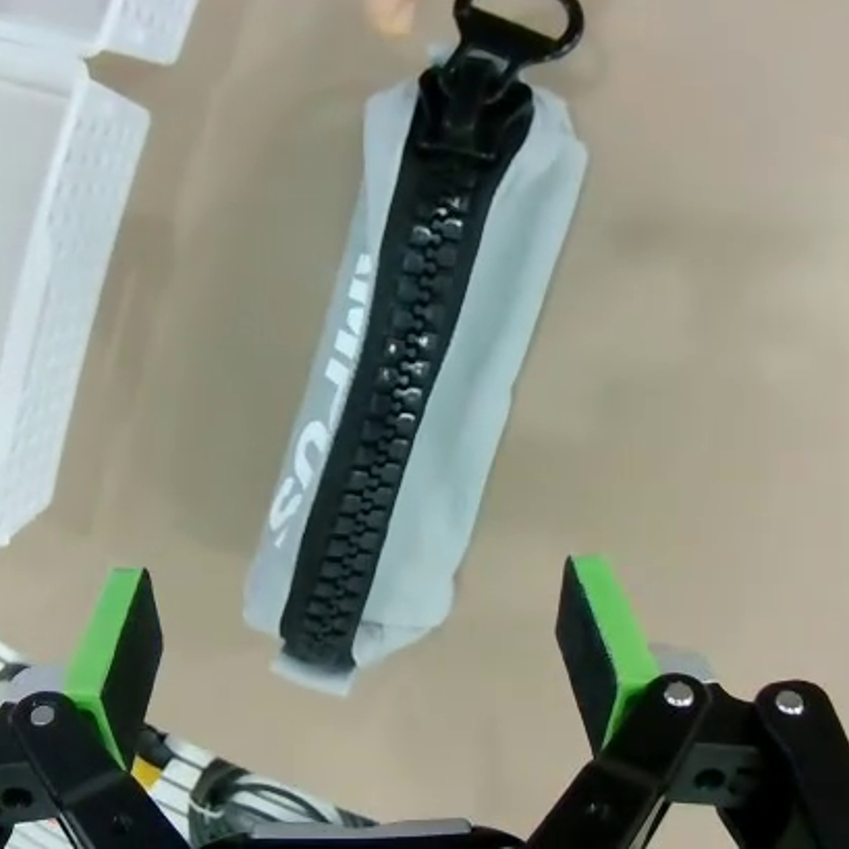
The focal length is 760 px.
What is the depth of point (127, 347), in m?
0.324
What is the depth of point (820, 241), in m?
0.256
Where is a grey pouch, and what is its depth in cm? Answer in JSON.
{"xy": [474, 152], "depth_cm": 20.3}
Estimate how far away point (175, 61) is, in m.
0.301
